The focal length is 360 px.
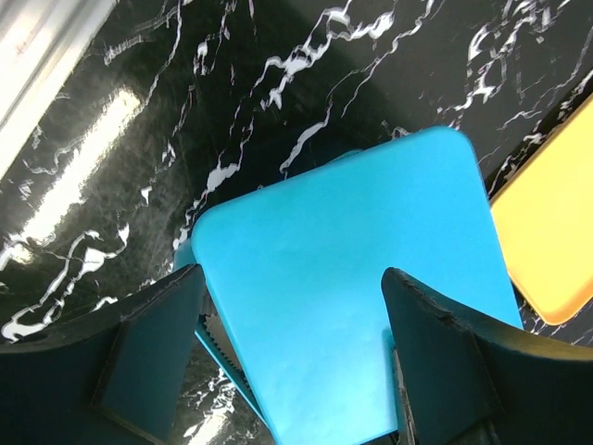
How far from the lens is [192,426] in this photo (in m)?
0.337

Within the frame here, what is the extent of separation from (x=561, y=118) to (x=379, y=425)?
325 millimetres

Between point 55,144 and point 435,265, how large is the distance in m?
0.253

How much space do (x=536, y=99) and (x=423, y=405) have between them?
1.099 ft

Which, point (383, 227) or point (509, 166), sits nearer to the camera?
point (383, 227)

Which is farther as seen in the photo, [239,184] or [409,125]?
[409,125]

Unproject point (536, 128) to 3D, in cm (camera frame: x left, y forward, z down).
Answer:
(-22.6, 33.8, -9.2)

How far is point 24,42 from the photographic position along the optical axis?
20.8 centimetres

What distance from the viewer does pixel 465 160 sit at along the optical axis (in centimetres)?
22.3

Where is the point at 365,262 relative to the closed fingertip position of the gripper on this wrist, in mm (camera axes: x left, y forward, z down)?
(-43, 72, 3)

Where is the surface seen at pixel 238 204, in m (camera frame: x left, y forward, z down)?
(0.035, 0.215, -0.013)

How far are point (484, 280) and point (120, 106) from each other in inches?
10.23

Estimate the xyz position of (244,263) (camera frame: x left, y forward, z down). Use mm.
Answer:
(32, 213, 22)

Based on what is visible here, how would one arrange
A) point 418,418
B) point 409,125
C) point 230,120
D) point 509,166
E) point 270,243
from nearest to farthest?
point 418,418, point 270,243, point 230,120, point 409,125, point 509,166

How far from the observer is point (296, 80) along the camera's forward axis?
0.851ft

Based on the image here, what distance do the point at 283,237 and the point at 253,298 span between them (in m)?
0.040

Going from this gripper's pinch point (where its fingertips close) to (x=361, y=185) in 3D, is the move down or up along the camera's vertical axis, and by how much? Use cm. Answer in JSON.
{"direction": "up", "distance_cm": 4.3}

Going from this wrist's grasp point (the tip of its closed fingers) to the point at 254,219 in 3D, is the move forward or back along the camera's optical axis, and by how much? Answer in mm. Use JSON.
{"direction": "forward", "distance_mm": 65}

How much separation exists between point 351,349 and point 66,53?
251mm

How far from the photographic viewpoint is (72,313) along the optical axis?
26.8 cm

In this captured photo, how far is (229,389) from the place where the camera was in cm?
33.6

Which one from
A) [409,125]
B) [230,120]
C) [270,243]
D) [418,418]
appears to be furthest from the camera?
[409,125]

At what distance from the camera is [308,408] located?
0.228 meters

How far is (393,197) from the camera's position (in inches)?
8.62

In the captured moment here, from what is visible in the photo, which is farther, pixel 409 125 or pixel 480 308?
pixel 409 125

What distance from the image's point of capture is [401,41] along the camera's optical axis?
27.2 centimetres

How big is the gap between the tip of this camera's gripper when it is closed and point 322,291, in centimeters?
7.6
